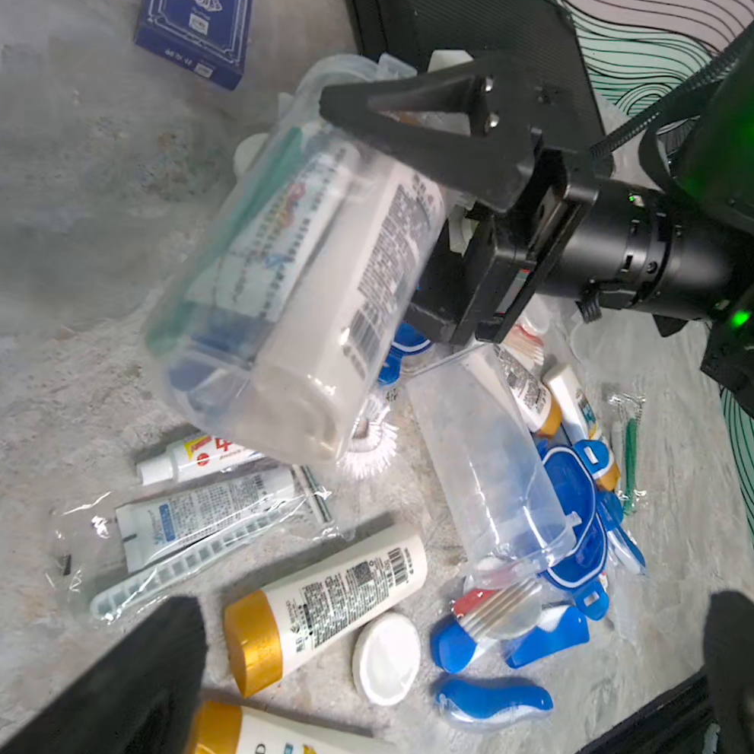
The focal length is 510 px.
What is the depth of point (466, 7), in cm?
44.3
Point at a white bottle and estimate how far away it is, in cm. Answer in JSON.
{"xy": [318, 604], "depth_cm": 28.1}
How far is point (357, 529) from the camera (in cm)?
32.6
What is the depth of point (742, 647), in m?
0.081
